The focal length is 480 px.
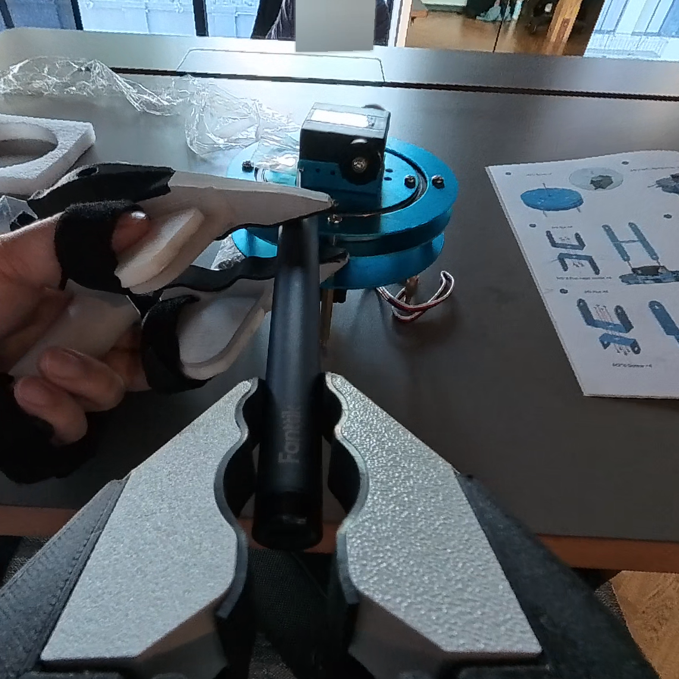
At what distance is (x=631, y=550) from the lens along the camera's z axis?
209mm

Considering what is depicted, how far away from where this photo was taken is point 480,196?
1.459 ft

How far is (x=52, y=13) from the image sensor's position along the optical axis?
7.635ft

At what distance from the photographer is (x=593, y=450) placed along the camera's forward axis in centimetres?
24.3

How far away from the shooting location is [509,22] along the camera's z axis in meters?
2.914

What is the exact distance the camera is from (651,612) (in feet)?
4.187

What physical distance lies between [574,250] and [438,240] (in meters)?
0.156

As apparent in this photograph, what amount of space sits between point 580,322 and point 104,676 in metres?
0.325

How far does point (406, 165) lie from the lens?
0.949 feet

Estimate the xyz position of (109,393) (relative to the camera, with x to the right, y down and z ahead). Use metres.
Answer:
(-0.096, 0.024, 0.190)

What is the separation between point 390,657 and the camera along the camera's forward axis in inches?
2.45

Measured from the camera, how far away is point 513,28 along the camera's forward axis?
294.1cm

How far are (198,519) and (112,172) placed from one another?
168 millimetres

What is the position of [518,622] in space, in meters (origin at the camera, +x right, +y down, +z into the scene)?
(0.025, 0.041, 0.064)

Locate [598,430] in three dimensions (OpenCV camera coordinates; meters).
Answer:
(0.131, 0.051, 0.253)
